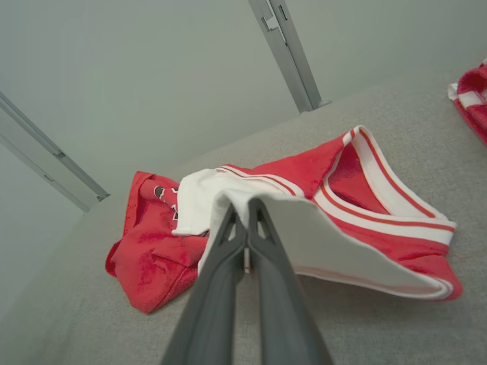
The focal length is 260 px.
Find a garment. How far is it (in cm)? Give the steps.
Position in the image: (340, 177)
Edge pixels: (199, 171), (455, 227)
Apparent size = √((455 − 199)² + (227 − 171)²) = 262 px
True size ≈ 24.3 cm
Depth = focal length × true size ÷ apparent size = 260 × 24.3 ÷ 262 = 24.1 cm
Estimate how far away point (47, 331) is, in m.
0.341
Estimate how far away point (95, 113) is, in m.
0.873
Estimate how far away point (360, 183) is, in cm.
22.9
